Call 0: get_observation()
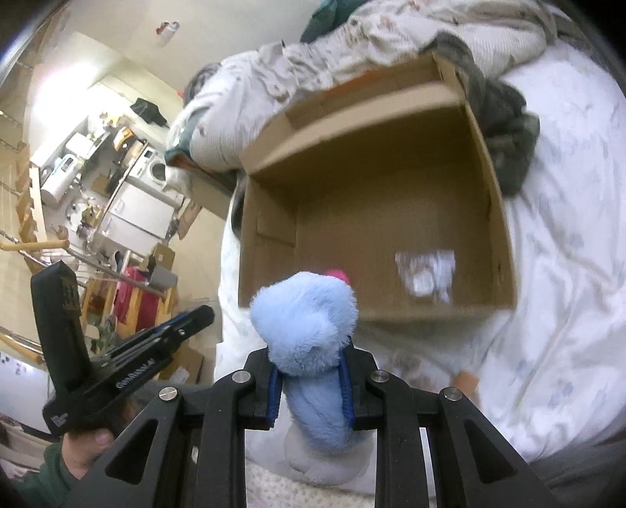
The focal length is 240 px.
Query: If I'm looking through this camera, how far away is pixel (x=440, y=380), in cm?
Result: around 20.2 centimetres
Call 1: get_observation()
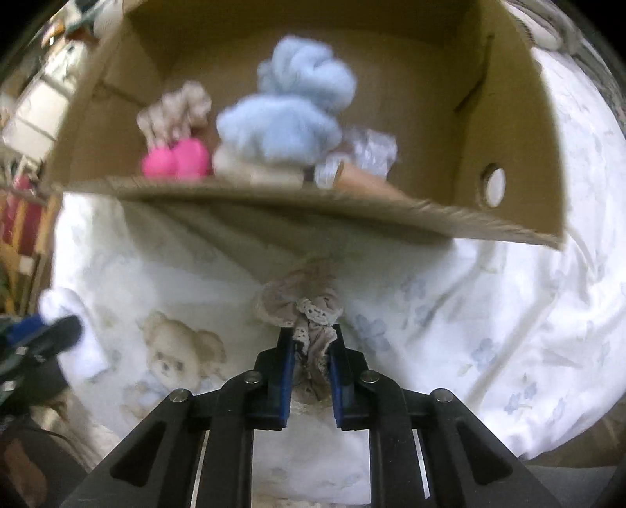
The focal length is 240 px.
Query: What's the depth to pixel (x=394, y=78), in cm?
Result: around 12.4 centimetres
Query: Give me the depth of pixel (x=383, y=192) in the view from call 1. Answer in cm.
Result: around 12.6 centimetres
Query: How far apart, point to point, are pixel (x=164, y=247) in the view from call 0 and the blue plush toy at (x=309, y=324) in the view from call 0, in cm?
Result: around 239.6 centimetres
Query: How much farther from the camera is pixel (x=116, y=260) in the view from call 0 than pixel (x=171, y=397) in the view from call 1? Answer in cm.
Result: 179.5 centimetres
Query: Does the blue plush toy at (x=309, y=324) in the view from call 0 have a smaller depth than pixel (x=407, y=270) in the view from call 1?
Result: yes
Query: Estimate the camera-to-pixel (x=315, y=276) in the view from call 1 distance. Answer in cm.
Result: around 12.5 centimetres
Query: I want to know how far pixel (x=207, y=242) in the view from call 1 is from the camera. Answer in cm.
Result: around 14.0 centimetres
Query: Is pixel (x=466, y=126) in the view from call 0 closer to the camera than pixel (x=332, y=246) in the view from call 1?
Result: no
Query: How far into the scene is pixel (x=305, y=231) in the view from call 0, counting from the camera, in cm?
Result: around 36.7 centimetres
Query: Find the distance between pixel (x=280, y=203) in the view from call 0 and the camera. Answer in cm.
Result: around 35.5 centimetres
